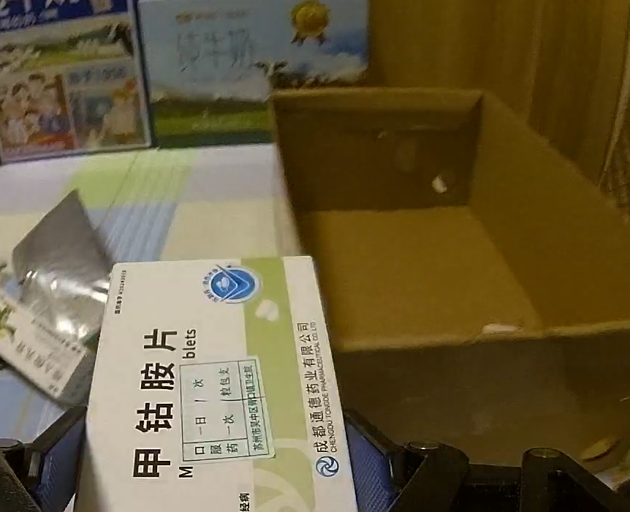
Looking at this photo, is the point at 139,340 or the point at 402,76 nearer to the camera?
the point at 139,340

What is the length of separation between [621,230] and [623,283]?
0.03m

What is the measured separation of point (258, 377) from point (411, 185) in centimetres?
44.2

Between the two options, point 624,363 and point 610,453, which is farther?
point 610,453

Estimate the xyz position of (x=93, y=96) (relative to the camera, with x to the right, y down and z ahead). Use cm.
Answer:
(-27.4, -20.8, 63.9)

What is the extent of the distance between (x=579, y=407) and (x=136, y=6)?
0.60 metres

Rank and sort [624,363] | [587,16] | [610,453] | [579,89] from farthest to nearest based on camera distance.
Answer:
[579,89] → [587,16] → [610,453] → [624,363]

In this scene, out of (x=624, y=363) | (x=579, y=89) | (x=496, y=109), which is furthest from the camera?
(x=579, y=89)

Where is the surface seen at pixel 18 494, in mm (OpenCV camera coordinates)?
(-44, 37, 69)

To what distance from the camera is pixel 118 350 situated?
0.467 feet

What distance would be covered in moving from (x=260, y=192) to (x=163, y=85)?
0.641 ft

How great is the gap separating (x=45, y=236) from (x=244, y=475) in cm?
38.1

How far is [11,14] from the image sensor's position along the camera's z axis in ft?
1.82

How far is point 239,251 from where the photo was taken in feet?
1.66

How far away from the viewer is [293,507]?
4.48 inches

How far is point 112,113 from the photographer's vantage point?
65.7cm

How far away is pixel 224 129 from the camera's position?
2.252 feet

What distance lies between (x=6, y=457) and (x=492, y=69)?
2.940 ft

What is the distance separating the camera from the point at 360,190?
0.55 metres

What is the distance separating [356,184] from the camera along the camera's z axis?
547mm

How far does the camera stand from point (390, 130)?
20.39 inches

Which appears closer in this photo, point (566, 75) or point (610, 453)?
point (610, 453)

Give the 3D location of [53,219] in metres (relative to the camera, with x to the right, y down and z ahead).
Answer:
(-0.230, -0.034, 0.447)
